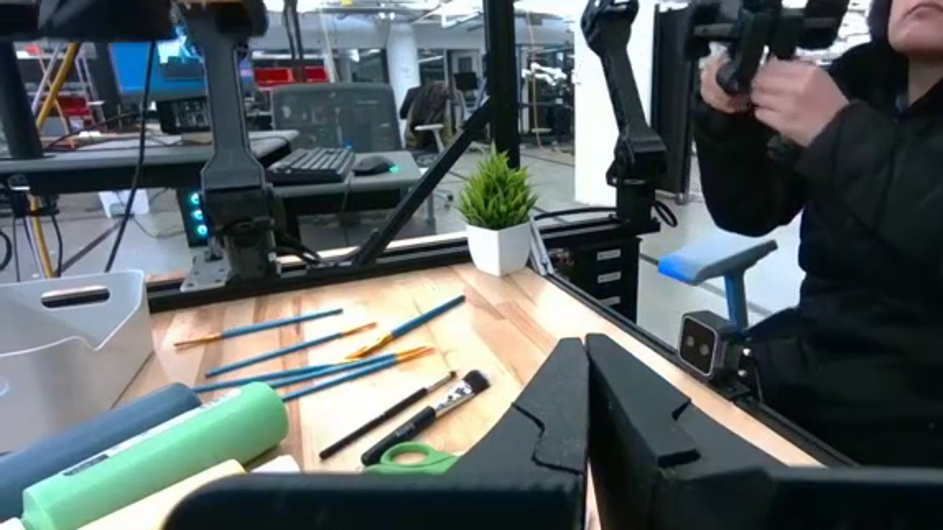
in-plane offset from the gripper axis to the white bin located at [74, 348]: Left by 13.6 inches, then down by 5.2 inches
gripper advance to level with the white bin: 9.6 inches
